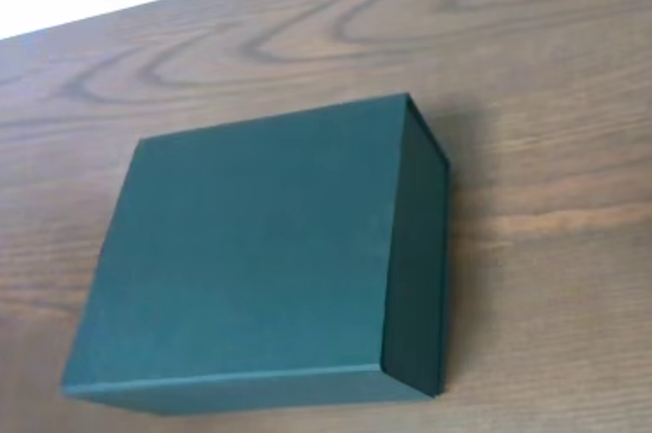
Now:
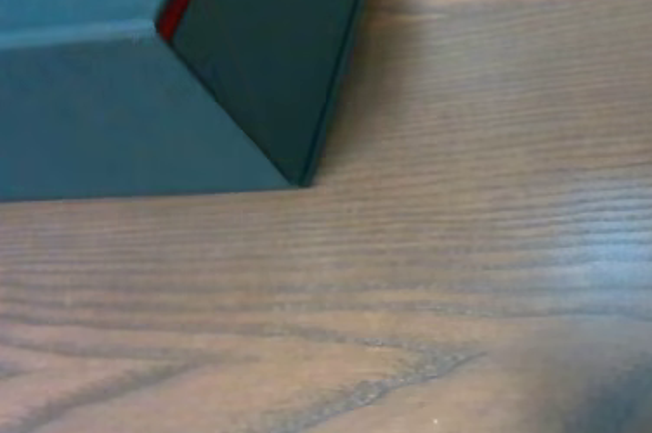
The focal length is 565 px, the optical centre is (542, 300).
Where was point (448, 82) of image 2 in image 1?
[525, 304]
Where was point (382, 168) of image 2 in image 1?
[491, 377]
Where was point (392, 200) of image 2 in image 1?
[503, 403]
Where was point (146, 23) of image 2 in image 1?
[375, 365]
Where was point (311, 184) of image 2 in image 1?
[442, 392]
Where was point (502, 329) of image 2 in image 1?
out of view
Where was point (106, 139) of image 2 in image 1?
[320, 392]
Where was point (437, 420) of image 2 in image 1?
out of view
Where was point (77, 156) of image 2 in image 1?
[295, 397]
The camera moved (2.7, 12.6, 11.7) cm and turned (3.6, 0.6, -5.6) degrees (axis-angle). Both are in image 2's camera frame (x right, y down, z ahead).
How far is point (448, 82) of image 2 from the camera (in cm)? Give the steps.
Same point in image 1: (525, 304)
Lens distortion: small
Without the rotation = (525, 304) rotated by (-3.6, -0.6, 5.6) degrees = (517, 338)
Parallax in y = 338 - 82 = 256 px
Pixels from centre = 338 - 300 = 38 px
Depth = (focal length * move down - pixels from centre * move ahead) / parallax = (565 * 12.6 - 38 * 11.7) / 256 = (7119 - 444.6) / 256 = 6674.4 / 256 = 26.1 cm
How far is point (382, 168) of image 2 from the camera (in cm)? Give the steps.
Same point in image 1: (491, 377)
Lens distortion: small
Without the rotation = (491, 377) rotated by (-3.6, -0.6, 5.6) degrees = (475, 408)
Parallax in y = 408 - 168 = 240 px
Pixels from centre = 408 - 300 = 108 px
Depth = (focal length * move down - pixels from centre * move ahead) / parallax = (565 * 12.6 - 108 * 11.7) / 240 = (7119 - 1263.6) / 240 = 5855.4 / 240 = 24.4 cm
